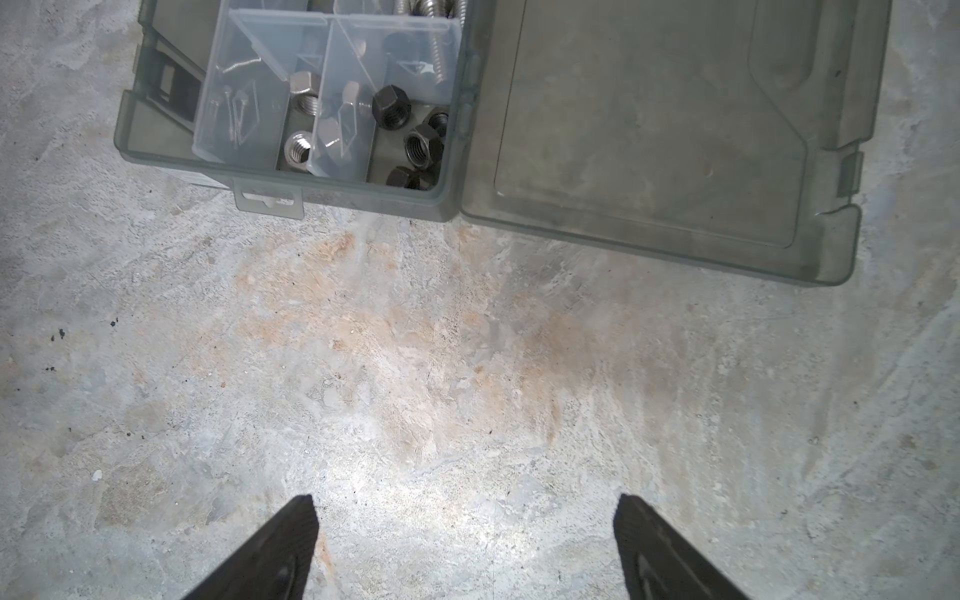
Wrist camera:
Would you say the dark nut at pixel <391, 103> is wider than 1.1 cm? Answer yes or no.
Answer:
Yes
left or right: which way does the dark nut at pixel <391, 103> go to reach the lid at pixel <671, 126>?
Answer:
Right
